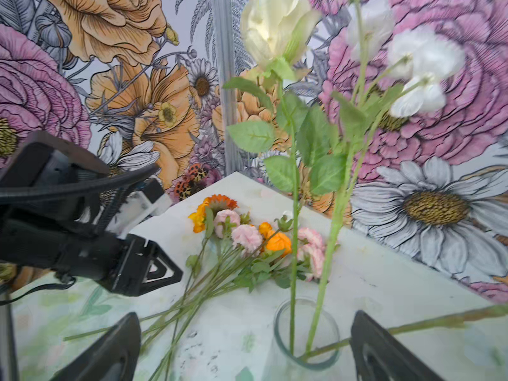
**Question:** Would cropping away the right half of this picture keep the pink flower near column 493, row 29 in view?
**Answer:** No.

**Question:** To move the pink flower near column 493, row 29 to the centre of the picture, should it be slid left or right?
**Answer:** Left.

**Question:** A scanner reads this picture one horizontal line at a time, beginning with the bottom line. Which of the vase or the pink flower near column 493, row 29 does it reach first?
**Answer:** The vase.

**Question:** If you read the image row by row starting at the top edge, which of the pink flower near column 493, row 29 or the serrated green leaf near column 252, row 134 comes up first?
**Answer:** The pink flower.

